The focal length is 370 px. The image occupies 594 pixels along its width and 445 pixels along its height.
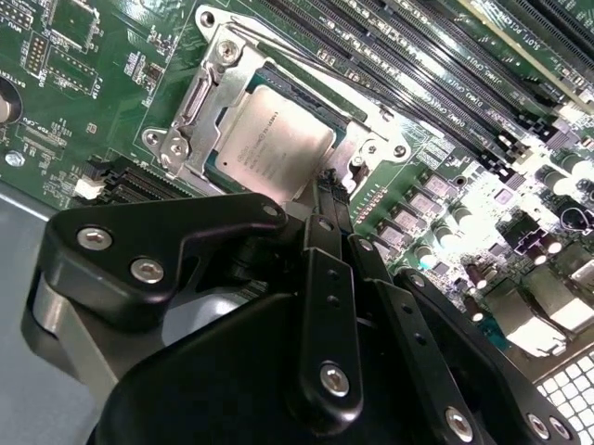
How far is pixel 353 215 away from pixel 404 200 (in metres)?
0.025

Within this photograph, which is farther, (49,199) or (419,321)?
(49,199)

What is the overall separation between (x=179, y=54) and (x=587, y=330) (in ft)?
0.706

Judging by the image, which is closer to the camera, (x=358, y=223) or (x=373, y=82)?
(x=373, y=82)

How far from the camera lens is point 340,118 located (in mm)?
153

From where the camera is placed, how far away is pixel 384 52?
0.459 feet

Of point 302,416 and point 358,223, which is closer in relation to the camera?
point 302,416

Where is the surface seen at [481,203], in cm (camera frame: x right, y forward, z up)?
(8.6, 17.0, 0.8)

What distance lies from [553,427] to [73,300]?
0.104 meters

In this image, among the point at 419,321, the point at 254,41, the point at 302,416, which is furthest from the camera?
the point at 254,41

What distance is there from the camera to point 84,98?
15.7 centimetres

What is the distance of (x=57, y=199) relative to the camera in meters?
0.182

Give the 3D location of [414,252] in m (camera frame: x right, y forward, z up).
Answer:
(0.060, 0.184, -0.016)

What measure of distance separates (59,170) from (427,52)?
172 millimetres

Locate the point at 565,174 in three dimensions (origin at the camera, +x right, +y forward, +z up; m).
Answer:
(0.116, 0.156, 0.020)

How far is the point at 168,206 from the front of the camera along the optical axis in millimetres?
91

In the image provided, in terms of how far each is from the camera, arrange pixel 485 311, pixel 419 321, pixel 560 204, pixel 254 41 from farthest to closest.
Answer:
pixel 485 311, pixel 560 204, pixel 254 41, pixel 419 321

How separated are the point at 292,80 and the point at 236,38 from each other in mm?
26

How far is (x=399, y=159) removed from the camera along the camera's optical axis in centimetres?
16.1

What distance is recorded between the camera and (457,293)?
19.6 cm

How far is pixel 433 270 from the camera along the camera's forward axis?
0.621ft

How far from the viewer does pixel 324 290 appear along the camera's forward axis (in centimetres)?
8.5

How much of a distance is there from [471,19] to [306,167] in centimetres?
8.2
